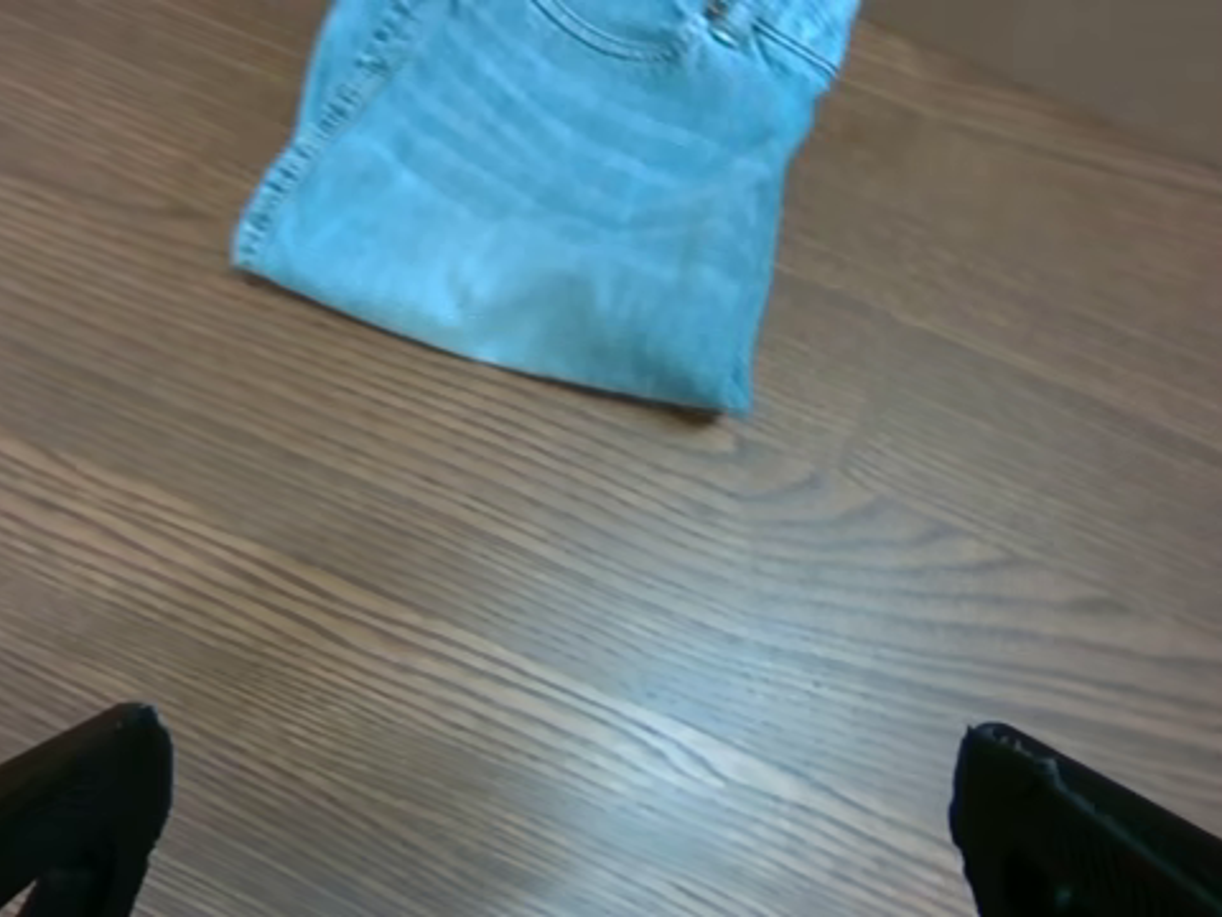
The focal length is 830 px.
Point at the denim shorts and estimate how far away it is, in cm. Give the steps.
Location: (518, 202)
Opposite edges: (306, 83), (778, 210)
Size in pixels = sqrt((778 - 306)^2 + (210 - 83)^2) = 489 px
Actual size ≈ 21.5 cm
Distance from the camera = focal length * actual size / size in pixels = 830 * 21.5 / 489 = 36.5 cm
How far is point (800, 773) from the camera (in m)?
0.322
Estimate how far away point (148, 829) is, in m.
0.092
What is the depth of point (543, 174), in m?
0.364
